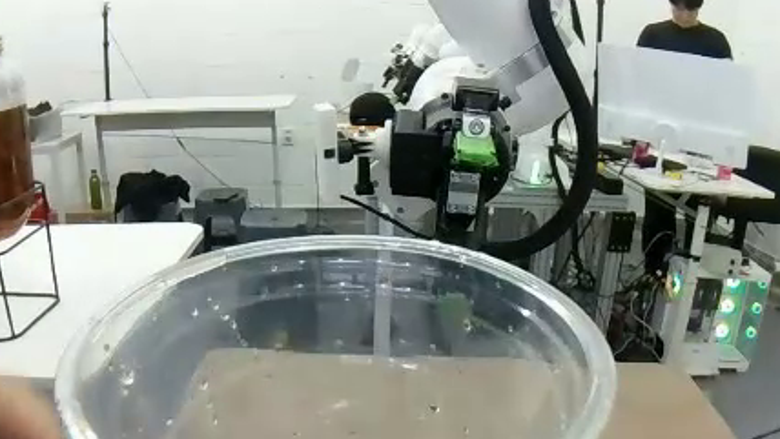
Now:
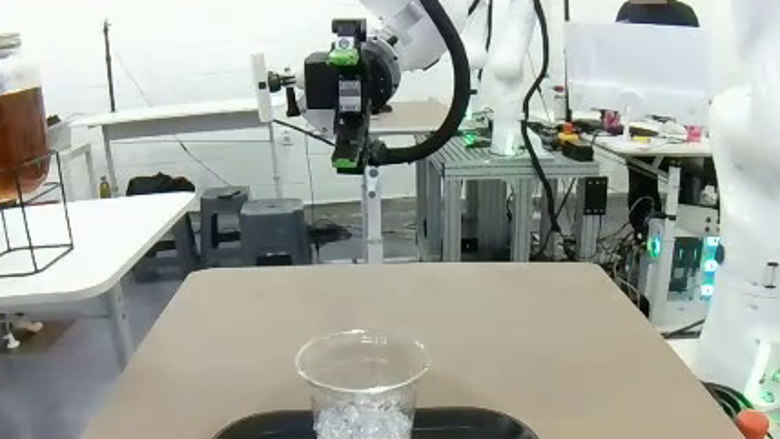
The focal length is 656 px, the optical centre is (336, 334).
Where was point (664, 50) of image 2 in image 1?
[703, 83]
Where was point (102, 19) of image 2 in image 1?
[102, 2]
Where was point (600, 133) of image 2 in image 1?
[629, 164]
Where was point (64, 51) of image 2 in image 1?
[60, 34]
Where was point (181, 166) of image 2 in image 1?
[176, 162]
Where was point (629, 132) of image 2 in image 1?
[661, 166]
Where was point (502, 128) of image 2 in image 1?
[528, 153]
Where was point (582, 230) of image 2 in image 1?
[603, 267]
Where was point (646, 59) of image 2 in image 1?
[685, 90]
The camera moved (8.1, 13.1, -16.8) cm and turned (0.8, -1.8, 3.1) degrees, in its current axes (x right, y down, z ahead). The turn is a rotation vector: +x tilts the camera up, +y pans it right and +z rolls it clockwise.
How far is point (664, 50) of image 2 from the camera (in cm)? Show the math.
In image 1: (703, 83)
Lens distortion: too large to triangulate
Estimated depth: about 202.7 cm
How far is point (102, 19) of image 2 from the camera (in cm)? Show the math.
In image 1: (102, 2)
Lens distortion: too large to triangulate
Estimated depth: about 361.2 cm
